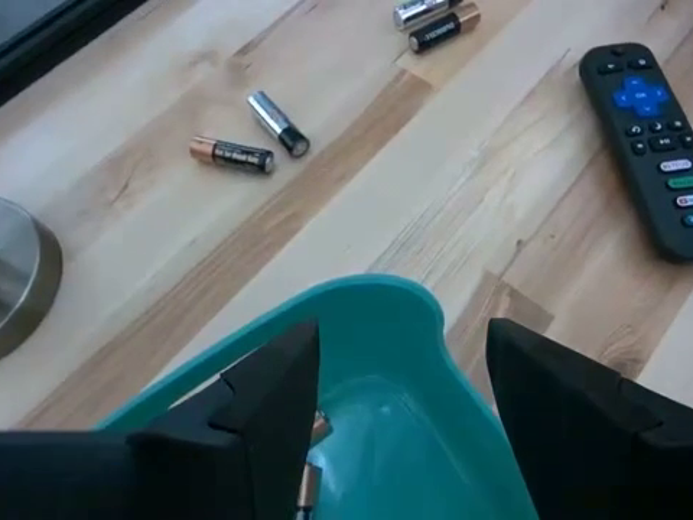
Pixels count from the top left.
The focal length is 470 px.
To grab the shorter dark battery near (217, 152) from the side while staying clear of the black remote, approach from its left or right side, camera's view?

left

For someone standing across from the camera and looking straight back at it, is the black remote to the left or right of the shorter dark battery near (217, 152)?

left

